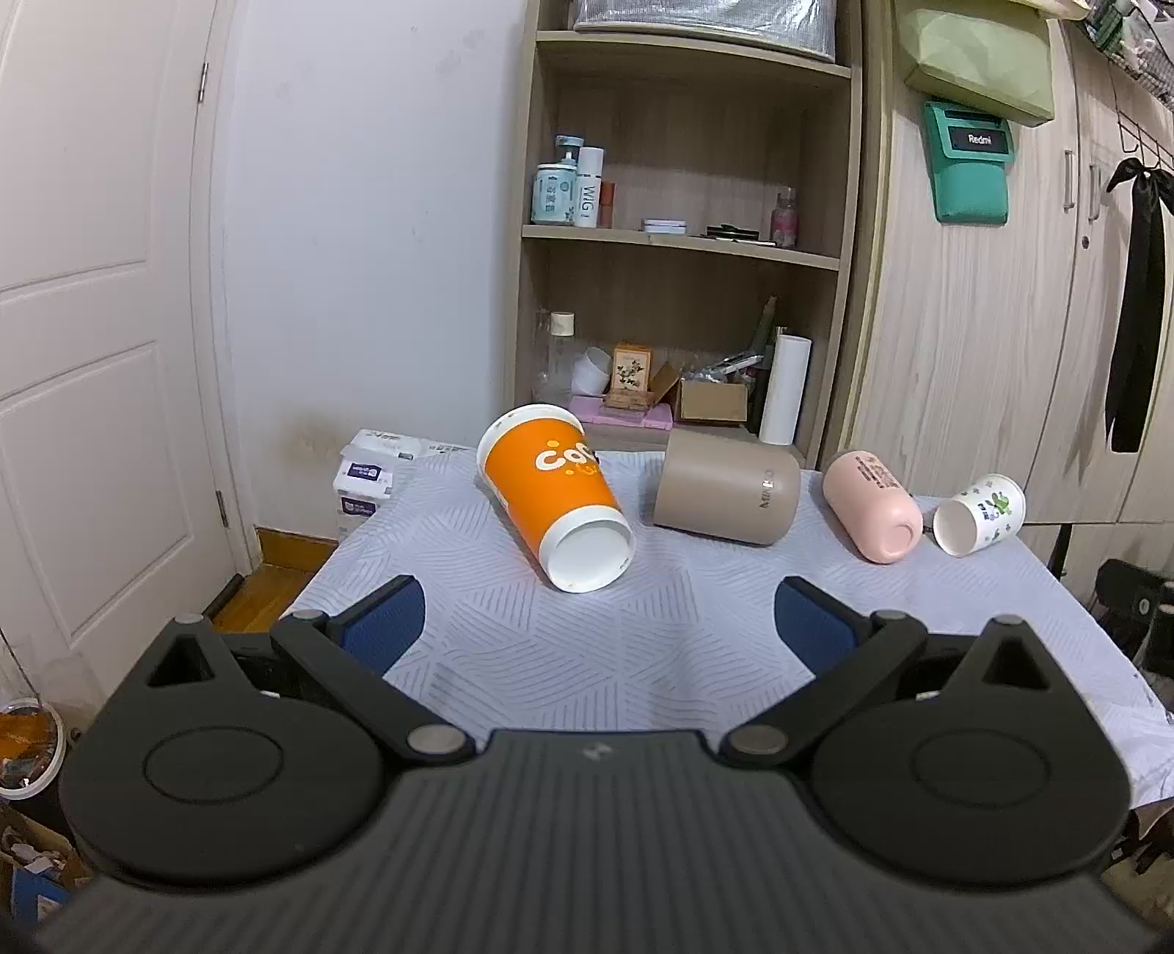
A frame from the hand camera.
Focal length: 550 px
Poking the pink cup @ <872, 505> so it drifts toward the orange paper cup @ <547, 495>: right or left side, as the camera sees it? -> Right.
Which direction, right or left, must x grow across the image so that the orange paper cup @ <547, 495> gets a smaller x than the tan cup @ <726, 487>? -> Right.
